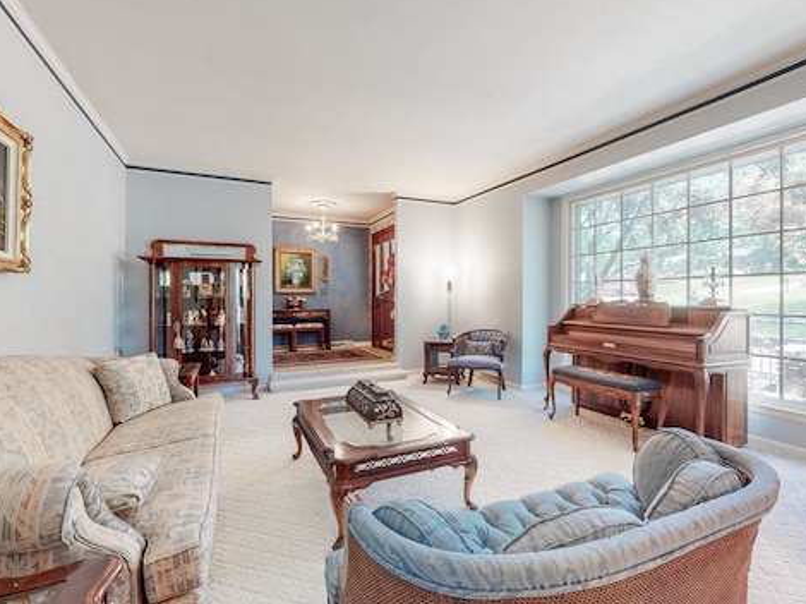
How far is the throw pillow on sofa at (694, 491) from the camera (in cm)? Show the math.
Edges: (643, 517), (743, 480)
Real span ≈ 26.8 cm
Apparent span = √((743 − 643)² + (517 − 480)²) = 107 px
Focal length ≈ 410 px
Depth = focal length × real span ÷ apparent span = 410 × 26.8 ÷ 107 = 102.7 cm
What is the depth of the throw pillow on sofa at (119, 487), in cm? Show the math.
Edges: (102, 498), (161, 455)
Real span ≈ 25.4 cm
Apparent span = √((161 − 102)² + (498 − 455)²) = 73 px
Depth = focal length × real span ÷ apparent span = 410 × 25.4 ÷ 73 = 142.7 cm
